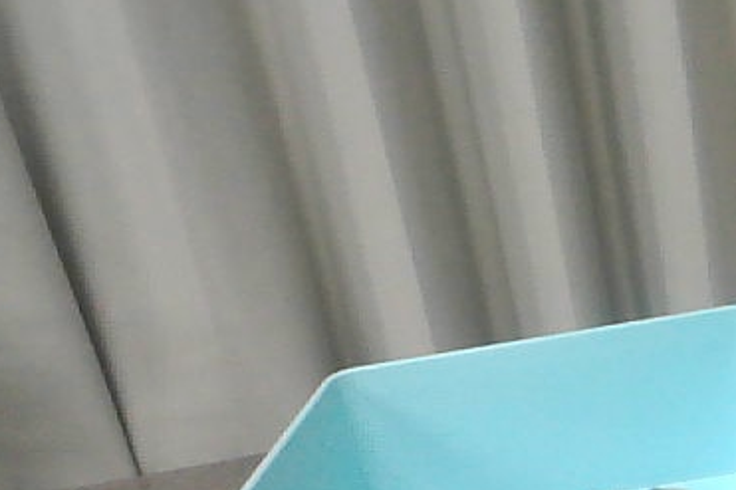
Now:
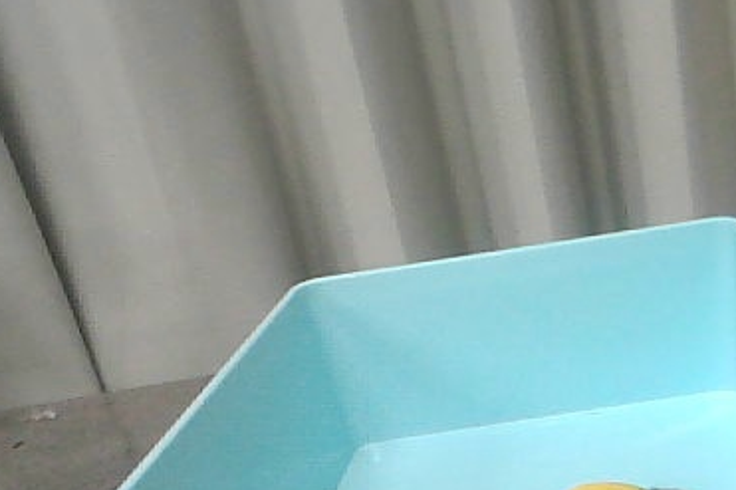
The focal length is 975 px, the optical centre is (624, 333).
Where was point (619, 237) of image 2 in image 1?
[637, 325]
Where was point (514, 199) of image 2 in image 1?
[537, 283]
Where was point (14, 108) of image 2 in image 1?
[62, 204]
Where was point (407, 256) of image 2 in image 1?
[434, 340]
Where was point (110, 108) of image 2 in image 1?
[152, 203]
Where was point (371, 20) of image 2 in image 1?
[401, 117]
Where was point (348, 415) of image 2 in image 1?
out of view
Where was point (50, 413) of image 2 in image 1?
out of view
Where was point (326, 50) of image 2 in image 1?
[358, 146]
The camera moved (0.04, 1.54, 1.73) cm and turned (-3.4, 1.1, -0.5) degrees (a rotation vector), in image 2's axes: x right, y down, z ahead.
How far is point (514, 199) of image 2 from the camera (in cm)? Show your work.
In image 1: (537, 283)
Lens distortion: small
Corrected for the turn = (537, 283) rotated by (3.4, -1.1, 0.5) degrees = (518, 224)
Shift in y = 224 − 199 = 25 px
Pixels from centre = 224 − 333 = -109 px
Depth = (focal length × move down − pixels from centre × move ahead) ÷ shift = (975 × 1.54 − (-109) × 1.73) ÷ 25 = (1501.5 − (-188.57)) ÷ 25 = 1690.07 ÷ 25 = 67.6 cm
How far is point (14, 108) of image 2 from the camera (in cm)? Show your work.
In image 1: (62, 204)
Lens distortion: too large to triangulate
Depth by eye ≈ 61.9 cm
